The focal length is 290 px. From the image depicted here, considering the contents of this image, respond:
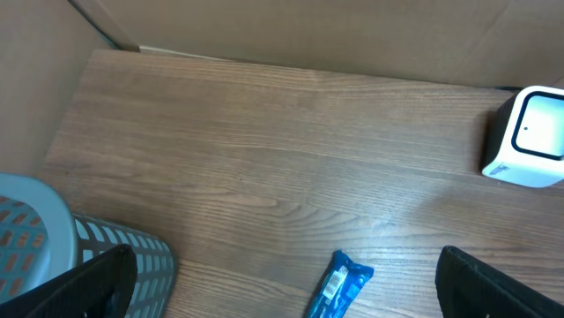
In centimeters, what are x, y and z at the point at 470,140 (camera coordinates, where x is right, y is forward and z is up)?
(30.9, 46.9, 3.4)

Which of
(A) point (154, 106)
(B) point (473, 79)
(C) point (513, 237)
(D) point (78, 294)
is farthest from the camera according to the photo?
(A) point (154, 106)

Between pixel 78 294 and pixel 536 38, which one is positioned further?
pixel 536 38

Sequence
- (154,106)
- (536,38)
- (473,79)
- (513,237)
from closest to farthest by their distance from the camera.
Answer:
(536,38) < (513,237) < (473,79) < (154,106)

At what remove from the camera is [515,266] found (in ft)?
1.33

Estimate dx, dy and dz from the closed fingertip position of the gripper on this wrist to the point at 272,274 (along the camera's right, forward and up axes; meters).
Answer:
(-0.015, 0.349, -0.143)

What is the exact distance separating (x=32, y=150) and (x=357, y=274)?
65.8 cm

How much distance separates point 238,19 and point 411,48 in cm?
29.4

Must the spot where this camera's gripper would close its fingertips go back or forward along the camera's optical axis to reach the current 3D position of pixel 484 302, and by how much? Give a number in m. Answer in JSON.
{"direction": "back", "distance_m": 0.025}

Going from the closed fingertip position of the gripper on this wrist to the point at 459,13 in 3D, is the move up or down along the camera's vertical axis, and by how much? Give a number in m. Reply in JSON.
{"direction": "up", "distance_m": 0.229}

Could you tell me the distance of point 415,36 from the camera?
0.43 m

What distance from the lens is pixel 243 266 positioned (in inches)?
17.85

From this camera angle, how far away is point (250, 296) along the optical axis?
17.26 inches

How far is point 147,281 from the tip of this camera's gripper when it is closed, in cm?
32.8

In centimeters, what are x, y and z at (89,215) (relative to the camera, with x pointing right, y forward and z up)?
(-35.1, 51.4, -10.0)

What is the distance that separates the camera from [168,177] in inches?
20.33

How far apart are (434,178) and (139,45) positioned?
2.211 ft

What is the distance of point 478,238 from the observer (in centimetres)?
42.3

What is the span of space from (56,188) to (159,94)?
263 mm

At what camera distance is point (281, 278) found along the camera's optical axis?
1.446 feet

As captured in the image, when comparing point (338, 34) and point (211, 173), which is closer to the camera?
point (338, 34)

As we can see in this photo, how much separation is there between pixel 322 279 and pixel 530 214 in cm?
32.6

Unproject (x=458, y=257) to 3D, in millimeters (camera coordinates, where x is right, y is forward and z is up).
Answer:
(50, 81, -28)

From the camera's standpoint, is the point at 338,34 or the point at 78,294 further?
the point at 338,34

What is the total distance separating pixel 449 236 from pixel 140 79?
63.9cm

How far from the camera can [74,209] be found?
0.52 metres

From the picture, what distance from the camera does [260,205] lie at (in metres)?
0.48
